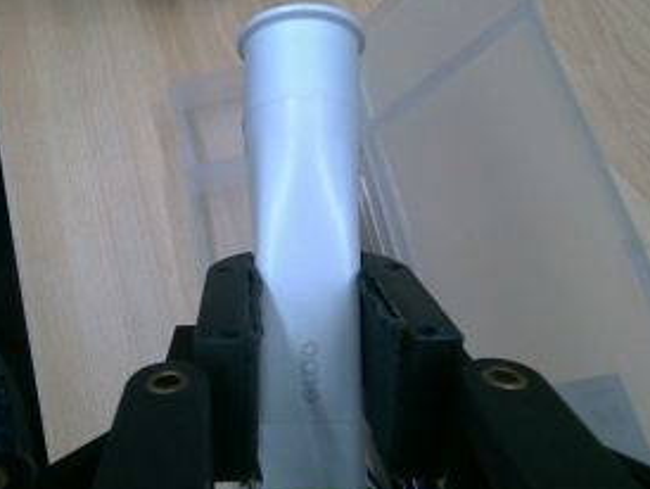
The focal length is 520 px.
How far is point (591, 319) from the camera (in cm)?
19.7
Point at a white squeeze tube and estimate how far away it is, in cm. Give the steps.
Pixel: (300, 39)
Edges: (254, 249), (356, 248)
Size in pixels = sqrt((356 - 254)^2 + (249 - 248)^2) = 102 px
Physical size: about 1.8 cm
Depth = focal length * physical size / size in pixels = 520 * 1.8 / 102 = 9.2 cm
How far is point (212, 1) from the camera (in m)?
0.253
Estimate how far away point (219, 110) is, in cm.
23.3
